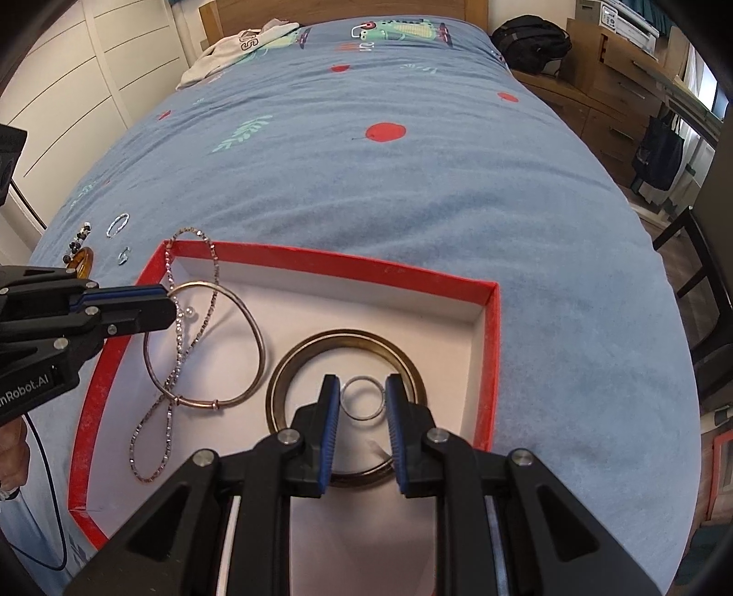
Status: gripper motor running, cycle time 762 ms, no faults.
<question>which of the spot at pixel (275, 130) and the spot at pixel (231, 311) does the camera see from farther away</question>
<answer>The spot at pixel (275, 130) lies farther out.</answer>
<question>What distance is the red-rimmed box at (486, 349) from the camera at? Roughly is fine.</question>
<answer>Close to 11 cm.</answer>
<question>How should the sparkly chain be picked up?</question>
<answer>Gently, without snagging or pulling it.</answer>
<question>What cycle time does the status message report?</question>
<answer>The reported cycle time is 762 ms.</answer>
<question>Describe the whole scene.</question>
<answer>A bedroom is seen from above a bed with a blue cover decorated with red spots and green leaves. On the bed, a gripper is working over an open box containing bangles, a ring and a sparkly chain, while a few more pieces of jewellery lie outside it. White panelled doors are on the left, and wooden drawers, a dark bag and a dark chair are on the right.</answer>
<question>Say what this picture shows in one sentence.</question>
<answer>A black gripper reaches into a shallow white box with red edges that holds several pieces of jewellery, set on a bed with a blue patterned cover.</answer>
<question>Would the spot at pixel (240, 282) be more than 24 cm from the camera in this shot? Write 1 for yes and 0 for no.</question>
<answer>0</answer>
